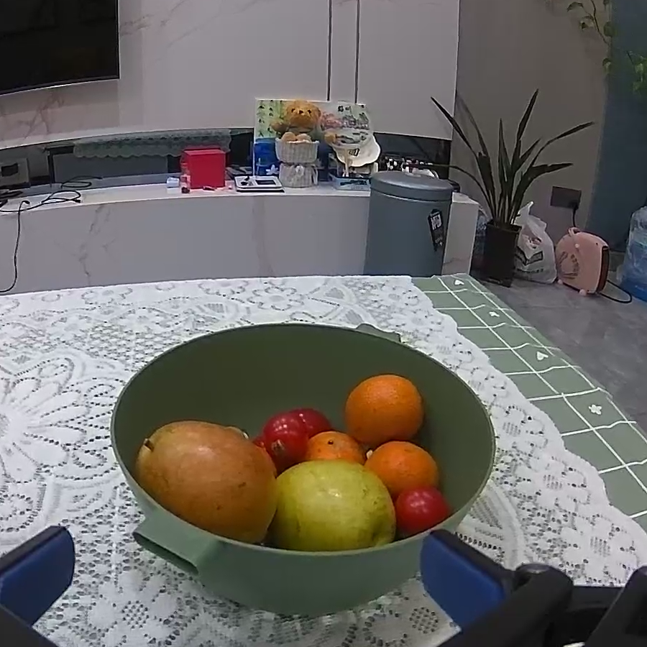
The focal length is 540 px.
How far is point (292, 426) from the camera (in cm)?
31.6
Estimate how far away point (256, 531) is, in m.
0.245
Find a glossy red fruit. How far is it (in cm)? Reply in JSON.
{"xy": [423, 510], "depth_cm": 25.9}
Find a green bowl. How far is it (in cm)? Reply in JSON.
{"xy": [239, 377], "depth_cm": 35.6}
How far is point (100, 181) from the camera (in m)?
1.749
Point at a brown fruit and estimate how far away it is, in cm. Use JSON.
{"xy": [199, 471], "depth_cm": 23.6}
